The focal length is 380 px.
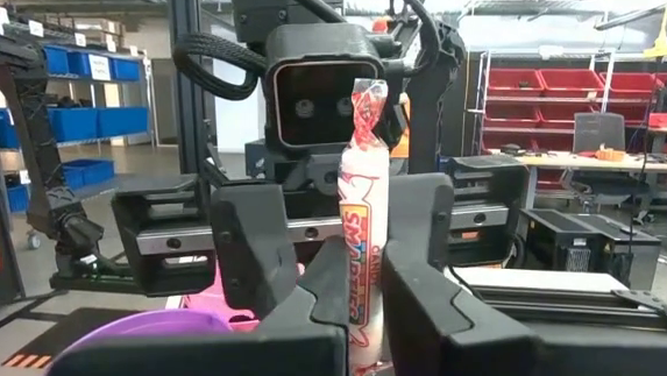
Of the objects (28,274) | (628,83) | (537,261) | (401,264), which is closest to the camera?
(401,264)

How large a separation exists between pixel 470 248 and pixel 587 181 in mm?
3732

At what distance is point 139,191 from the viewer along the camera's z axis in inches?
6.30

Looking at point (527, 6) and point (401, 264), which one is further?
point (527, 6)

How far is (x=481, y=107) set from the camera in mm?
3861

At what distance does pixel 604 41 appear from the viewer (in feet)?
12.688

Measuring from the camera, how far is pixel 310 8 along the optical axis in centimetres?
18.3

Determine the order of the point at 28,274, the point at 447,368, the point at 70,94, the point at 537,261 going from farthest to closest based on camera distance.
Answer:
the point at 70,94 → the point at 28,274 → the point at 537,261 → the point at 447,368

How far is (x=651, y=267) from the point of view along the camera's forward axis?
1835 mm

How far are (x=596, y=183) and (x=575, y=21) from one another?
1.873m

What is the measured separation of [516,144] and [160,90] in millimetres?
3986

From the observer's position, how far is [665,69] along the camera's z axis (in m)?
3.611

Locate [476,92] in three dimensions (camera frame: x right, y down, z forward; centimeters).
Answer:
(147.7, -98.4, 388.5)

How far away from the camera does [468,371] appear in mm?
48

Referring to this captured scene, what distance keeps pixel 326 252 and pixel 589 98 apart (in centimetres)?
441.0

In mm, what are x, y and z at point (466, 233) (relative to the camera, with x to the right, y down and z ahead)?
(68, 23, 193)

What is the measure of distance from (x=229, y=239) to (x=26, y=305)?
2.460m

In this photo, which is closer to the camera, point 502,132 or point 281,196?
point 281,196

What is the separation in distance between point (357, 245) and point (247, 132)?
4425 mm

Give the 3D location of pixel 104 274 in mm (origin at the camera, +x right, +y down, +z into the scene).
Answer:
(-401, 151, 658)

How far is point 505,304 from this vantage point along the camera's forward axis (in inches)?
22.93

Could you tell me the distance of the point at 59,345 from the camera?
5.391ft
